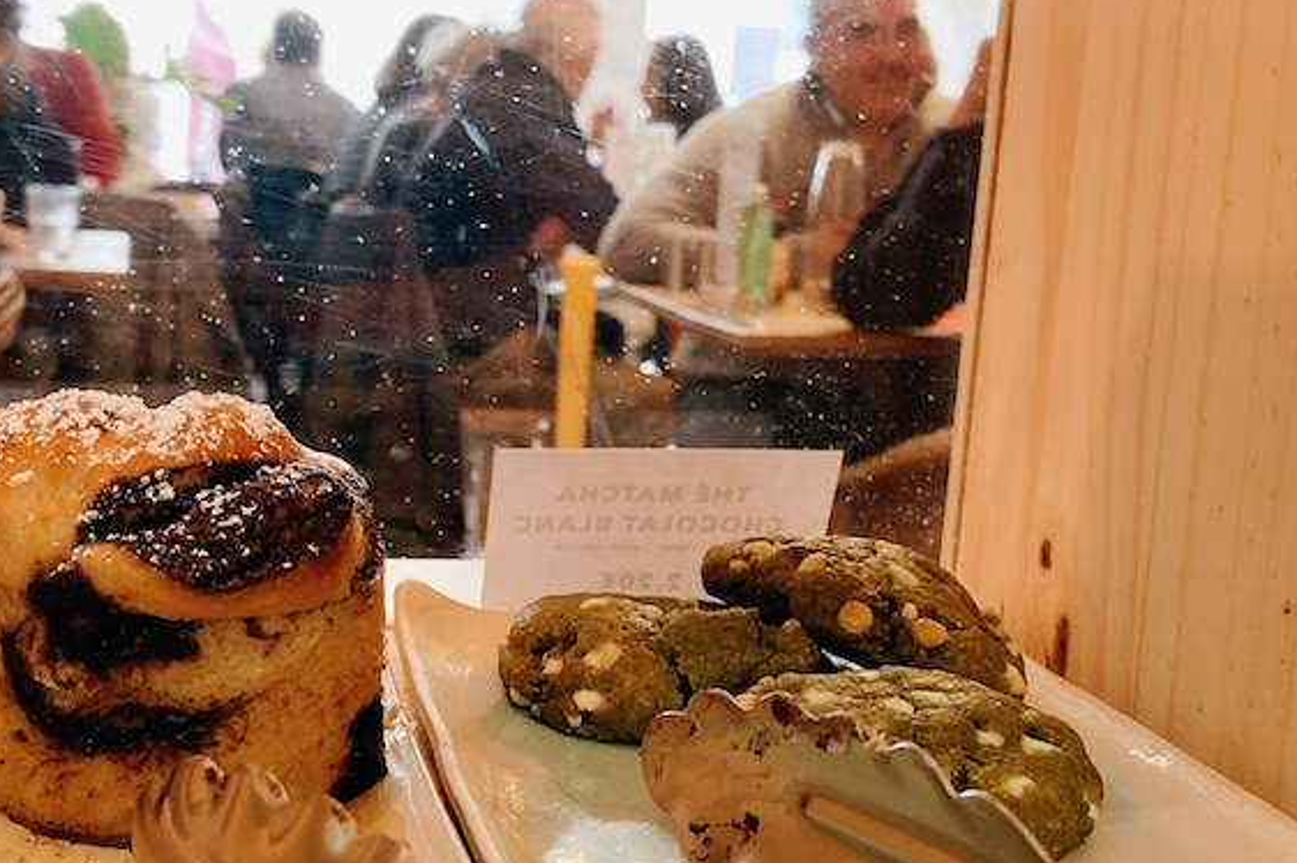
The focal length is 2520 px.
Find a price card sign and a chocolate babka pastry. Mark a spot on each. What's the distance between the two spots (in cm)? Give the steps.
Price card sign: pixel (638, 515), depth: about 63.6 cm
Chocolate babka pastry: pixel (158, 603), depth: about 50.2 cm
Difference across the image: about 10.2 cm
Depth difference = 63.6 - 50.2 = 13.4 cm
Distance = sqrt(difference across the image^2 + depth difference^2) = sqrt(10.2^2 + 13.4^2) = 16.8 cm
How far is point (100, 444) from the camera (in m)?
0.518
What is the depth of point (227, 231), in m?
0.628
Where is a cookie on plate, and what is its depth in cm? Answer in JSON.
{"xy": [968, 739], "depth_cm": 52.4}
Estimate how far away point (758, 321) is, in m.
0.672
